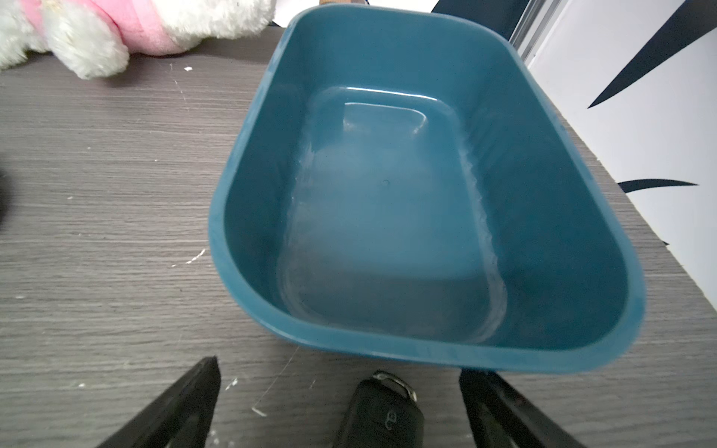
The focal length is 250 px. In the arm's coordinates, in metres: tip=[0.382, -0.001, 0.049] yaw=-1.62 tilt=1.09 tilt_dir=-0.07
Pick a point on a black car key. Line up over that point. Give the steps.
Black car key: at (384, 417)
Where the gripper would land: (346, 381)
Gap right in the image ≈ 0.017 m
Gap up in the image ≈ -0.014 m
Image right, in the arm's axes = (cos(yaw), sin(yaw)) = (cos(-1.62), sin(-1.62)) = (-0.049, -0.999)
Image up, in the arm's axes = (-sin(yaw), cos(yaw)) = (0.999, -0.049)
Move = gap right × image right + gap up × image up = 0.017 × (-0.049, -0.999) + (-0.014) × (0.999, -0.049) = (-0.015, -0.016) m
Goal = tip + move = (0.382, -0.001) + (-0.015, -0.016) = (0.367, -0.017) m
Length of the move = √((-0.015)² + (-0.016)²) = 0.022 m
Lined up before the move (within 0.02 m)? 0.022 ≥ 0.02, so no
